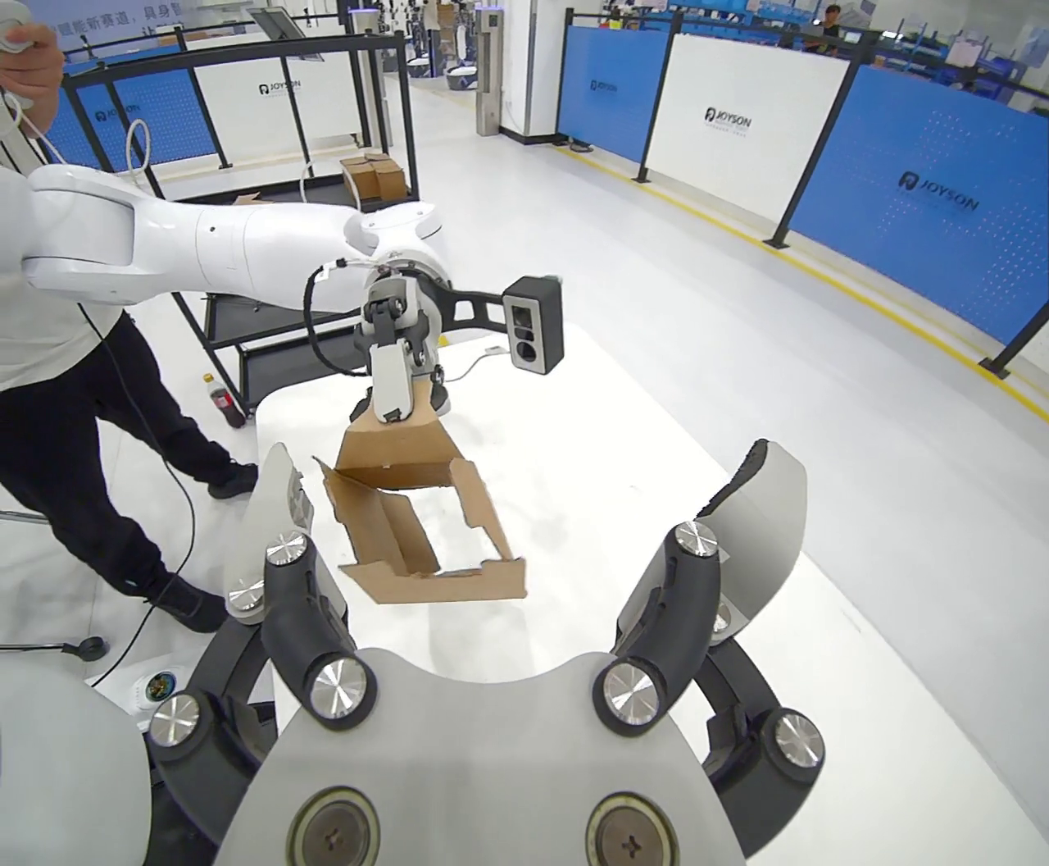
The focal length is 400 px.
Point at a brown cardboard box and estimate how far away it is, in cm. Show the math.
Pixel: (406, 455)
Endpoints: (353, 549), (482, 482)
Apparent span = √((482 − 353)² + (549 − 482)²) = 145 px
True span ≈ 7.9 cm
Depth = focal length × true span ÷ apparent span = 400 × 7.9 ÷ 145 = 21.8 cm
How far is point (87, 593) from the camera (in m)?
1.015
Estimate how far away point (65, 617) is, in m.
0.968
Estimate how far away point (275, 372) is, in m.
1.441
